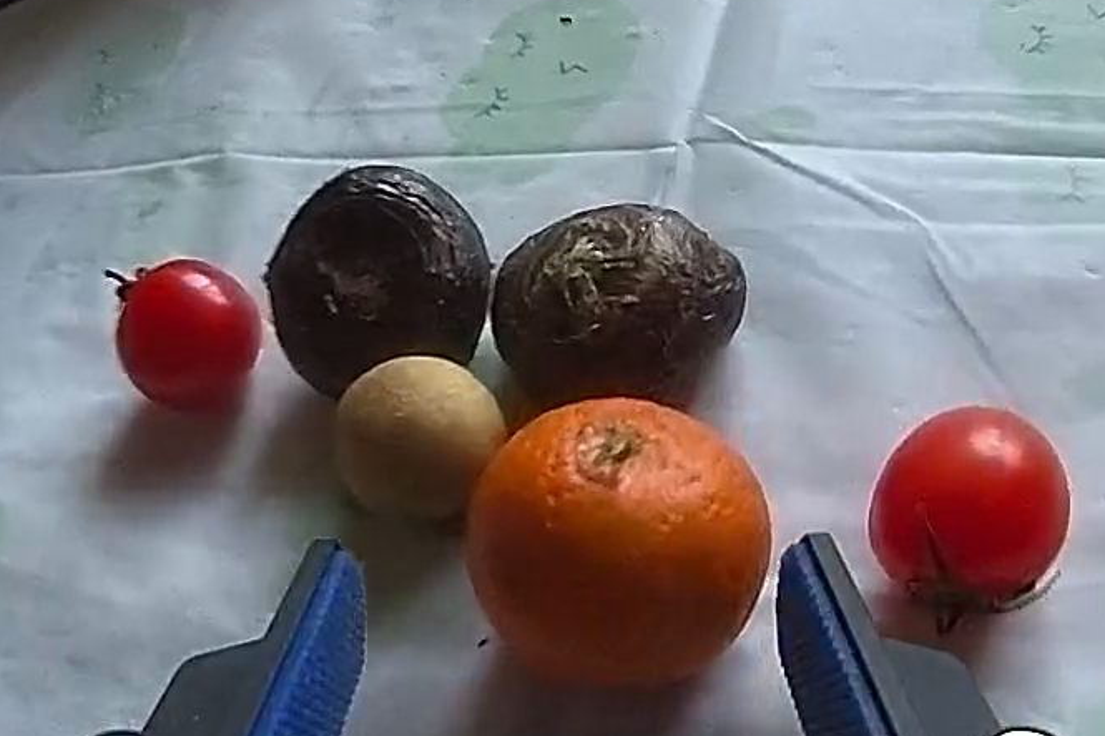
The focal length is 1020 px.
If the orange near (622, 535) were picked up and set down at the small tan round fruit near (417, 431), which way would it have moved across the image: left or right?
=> left
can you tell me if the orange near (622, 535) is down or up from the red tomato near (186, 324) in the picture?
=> down
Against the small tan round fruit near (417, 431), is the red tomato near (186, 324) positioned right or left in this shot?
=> left
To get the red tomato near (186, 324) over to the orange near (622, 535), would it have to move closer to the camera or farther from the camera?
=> closer
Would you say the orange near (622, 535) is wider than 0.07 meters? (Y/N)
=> N.
